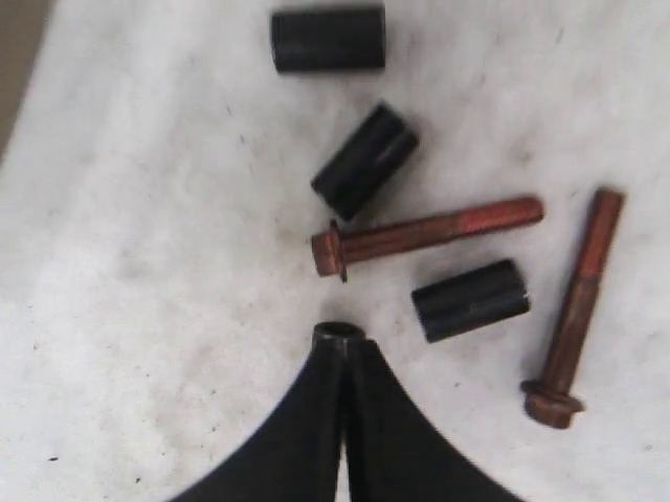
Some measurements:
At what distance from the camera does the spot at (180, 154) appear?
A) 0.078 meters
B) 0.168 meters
B)
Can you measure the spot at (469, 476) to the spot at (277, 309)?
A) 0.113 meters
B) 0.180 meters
A)
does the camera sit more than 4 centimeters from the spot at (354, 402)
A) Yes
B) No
A)
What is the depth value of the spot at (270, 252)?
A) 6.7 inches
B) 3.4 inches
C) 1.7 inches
A)
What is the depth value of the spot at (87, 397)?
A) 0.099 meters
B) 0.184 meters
B)
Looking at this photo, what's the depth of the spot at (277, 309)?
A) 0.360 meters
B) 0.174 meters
B)
